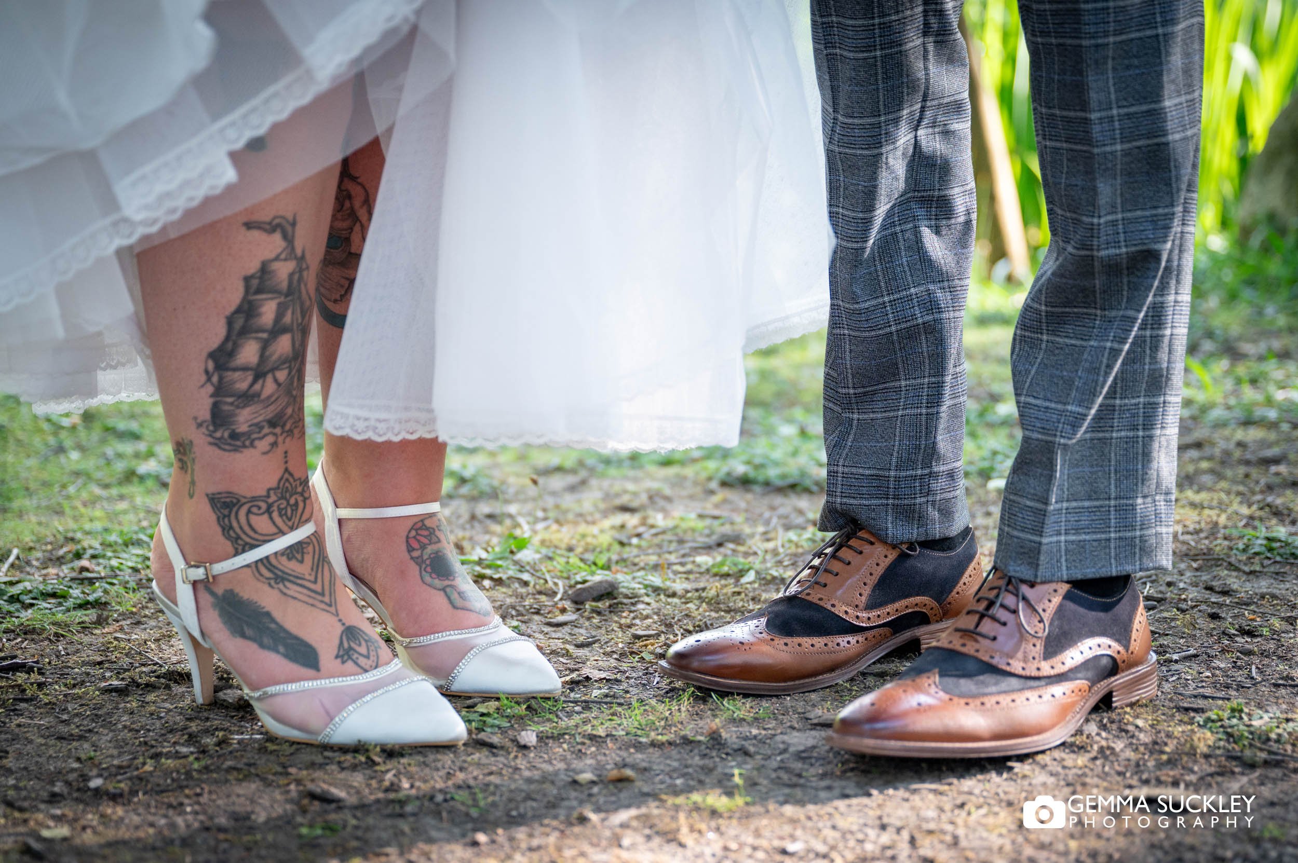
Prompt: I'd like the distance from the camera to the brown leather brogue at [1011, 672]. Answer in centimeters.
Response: 108.6 centimeters

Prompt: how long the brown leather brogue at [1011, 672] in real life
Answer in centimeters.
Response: 27.5 centimeters

